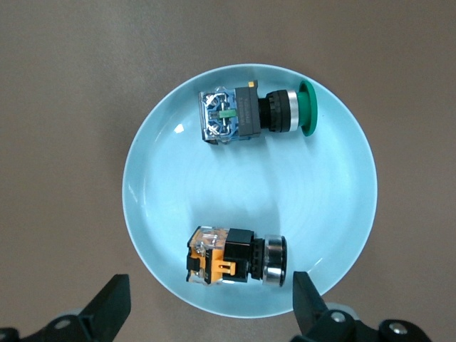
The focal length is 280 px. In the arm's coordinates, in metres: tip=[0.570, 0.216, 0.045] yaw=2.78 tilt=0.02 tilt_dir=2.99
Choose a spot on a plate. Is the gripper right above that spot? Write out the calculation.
Plate: at (300, 188)
Where the gripper would land: (214, 266)
Gap right in the image ≈ 0.066 m
Gap up in the image ≈ 0.045 m
Image right, in the arm's axes = (cos(yaw), sin(yaw)) = (cos(2.78), sin(2.78)) = (-0.935, 0.354)
Image up, in the arm's axes = (-sin(yaw), cos(yaw)) = (-0.354, -0.935)
Move = gap right × image right + gap up × image up = 0.066 × (-0.935, 0.354) + 0.045 × (-0.354, -0.935) = (-0.078, -0.019) m
New position = tip + move = (0.570, 0.216) + (-0.078, -0.019) = (0.492, 0.197) m
Length of the move = √((-0.078)² + (-0.019)²) = 0.080 m
Lined up (within 0.02 m)? 0.080 ≥ 0.02, so no
